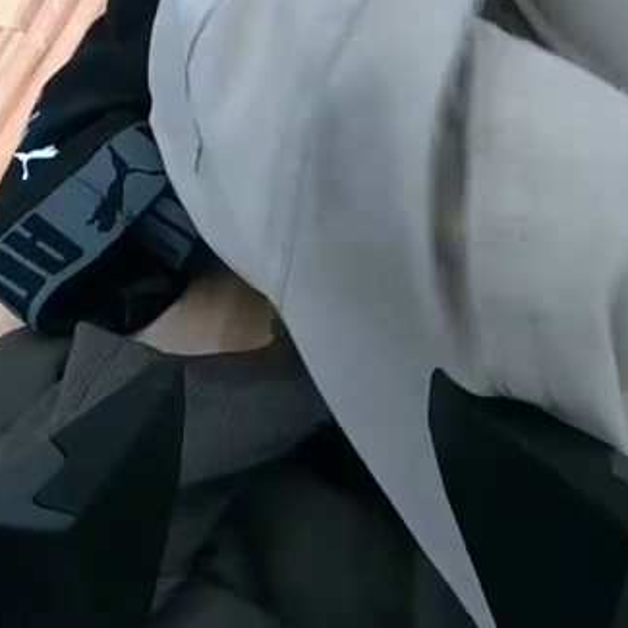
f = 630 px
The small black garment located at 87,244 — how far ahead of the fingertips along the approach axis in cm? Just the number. 11.5
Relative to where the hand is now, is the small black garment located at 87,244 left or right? left
